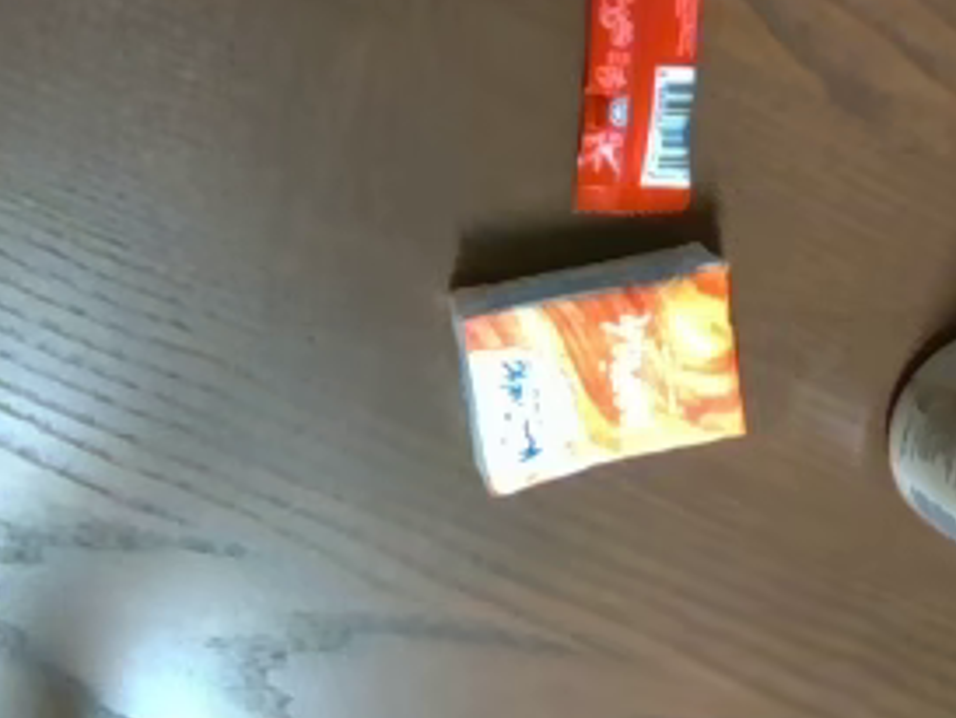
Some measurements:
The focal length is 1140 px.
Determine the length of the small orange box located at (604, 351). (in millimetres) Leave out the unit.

72

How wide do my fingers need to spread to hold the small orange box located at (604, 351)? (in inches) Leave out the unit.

2

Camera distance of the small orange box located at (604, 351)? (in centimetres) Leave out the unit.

30

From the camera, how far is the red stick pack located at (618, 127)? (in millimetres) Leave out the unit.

304

